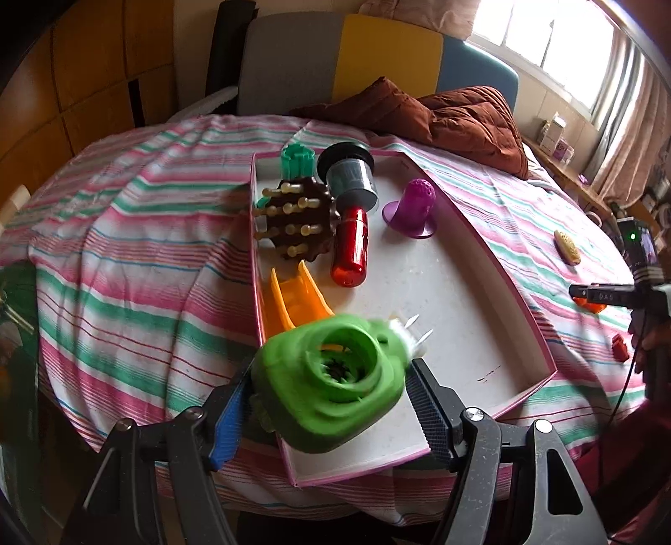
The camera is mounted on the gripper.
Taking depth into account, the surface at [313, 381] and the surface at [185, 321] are 4.4 inches apart.
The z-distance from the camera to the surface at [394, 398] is 3.7 inches.
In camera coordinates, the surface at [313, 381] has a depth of 3.3 inches.
